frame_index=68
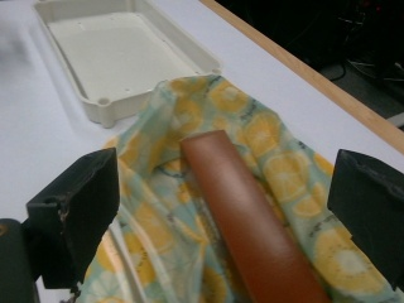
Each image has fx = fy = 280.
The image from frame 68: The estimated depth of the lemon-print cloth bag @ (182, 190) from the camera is 29.3 centimetres.
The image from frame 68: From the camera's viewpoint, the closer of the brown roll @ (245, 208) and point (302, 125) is the brown roll @ (245, 208).
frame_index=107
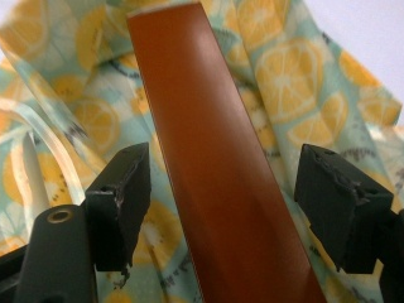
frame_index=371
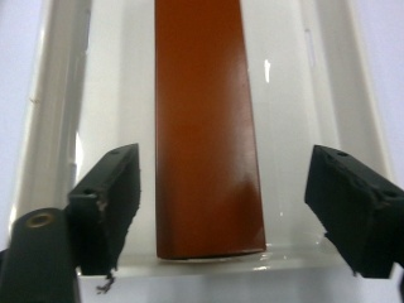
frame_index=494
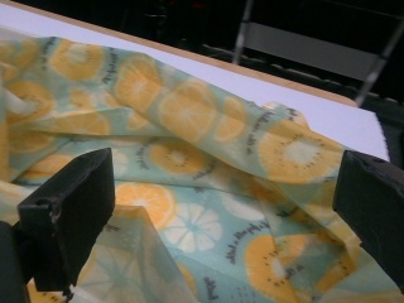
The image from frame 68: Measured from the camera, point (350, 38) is 168.4 centimetres away.
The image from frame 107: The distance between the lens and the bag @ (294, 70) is 15.4 centimetres.
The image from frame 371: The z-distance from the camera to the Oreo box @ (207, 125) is 13.1 centimetres.
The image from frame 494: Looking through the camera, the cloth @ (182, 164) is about 23.1 centimetres away.
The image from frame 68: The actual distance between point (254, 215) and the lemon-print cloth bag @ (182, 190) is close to 9.8 centimetres.
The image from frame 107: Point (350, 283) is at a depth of 10.3 centimetres.
